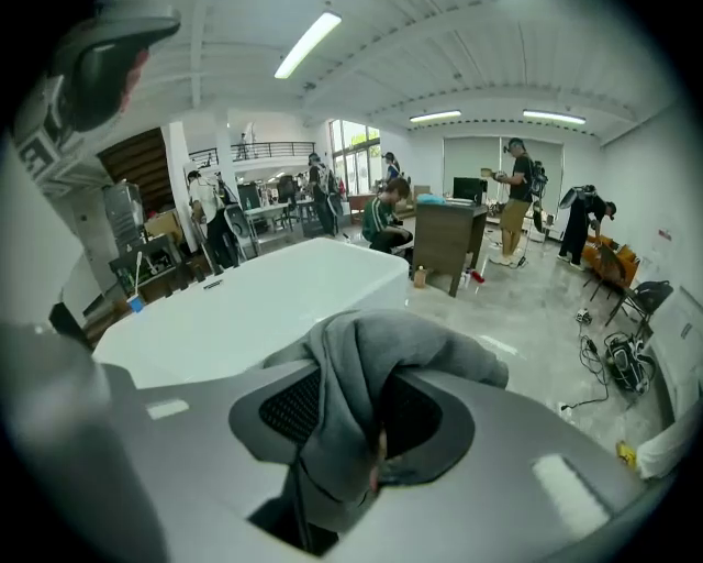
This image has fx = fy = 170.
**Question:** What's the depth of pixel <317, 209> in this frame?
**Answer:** 285.6 cm

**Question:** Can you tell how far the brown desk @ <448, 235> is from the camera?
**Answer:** 114.4 cm

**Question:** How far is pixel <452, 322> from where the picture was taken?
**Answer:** 106.7 cm

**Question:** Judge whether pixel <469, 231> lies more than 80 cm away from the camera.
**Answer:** yes

